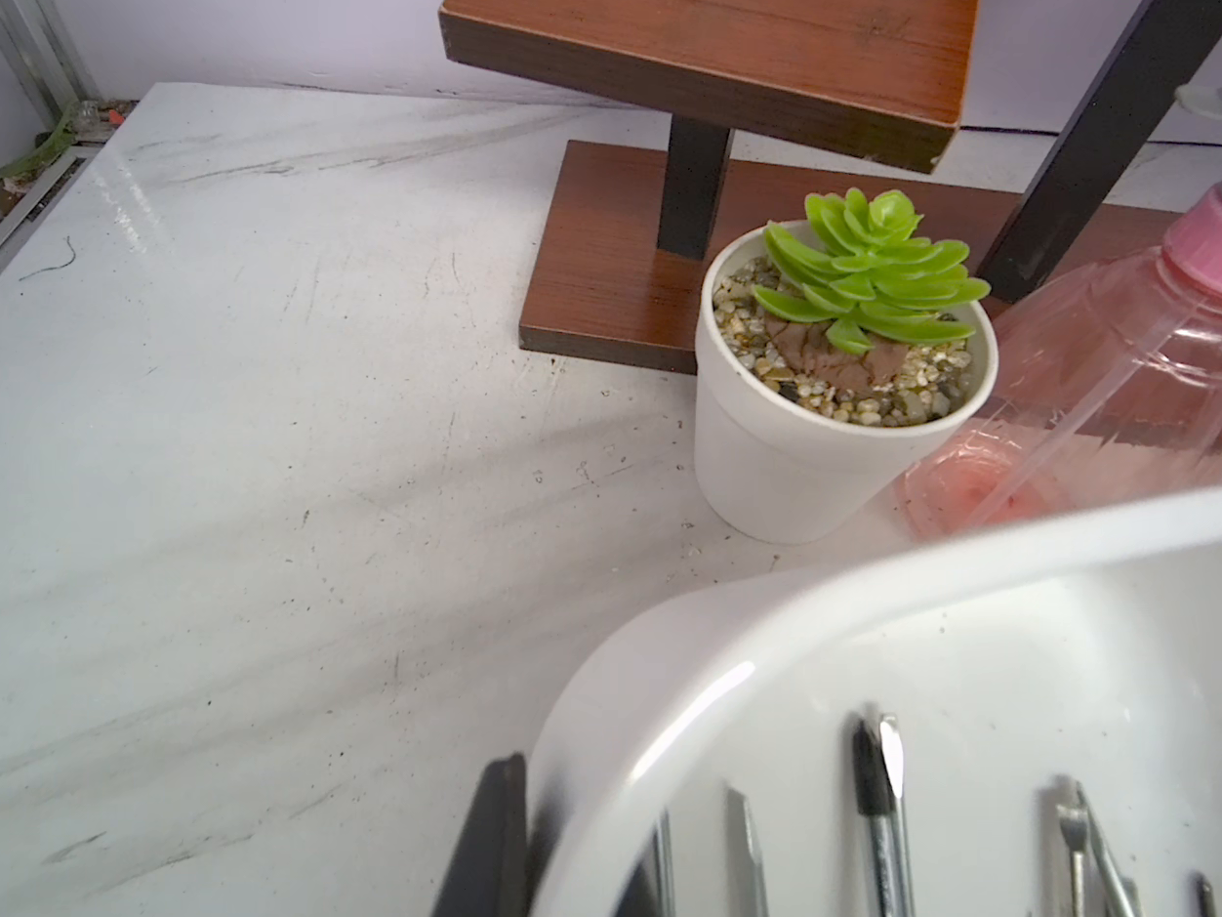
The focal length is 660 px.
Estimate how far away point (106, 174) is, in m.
0.40
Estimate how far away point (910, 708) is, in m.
0.14
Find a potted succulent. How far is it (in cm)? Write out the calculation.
Position in the image: (847, 356)
Endpoints: (734, 242), (909, 465)
Size in pixels = √((909 − 734)² + (465 − 242)²) = 283 px
Real size ≈ 9.0 cm
Distance = focal length × real size ÷ size in pixels = 660 × 9.0 ÷ 283 = 21.0 cm
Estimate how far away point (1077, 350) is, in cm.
20.3
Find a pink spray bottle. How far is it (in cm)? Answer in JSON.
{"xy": [1140, 349], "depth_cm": 19.0}
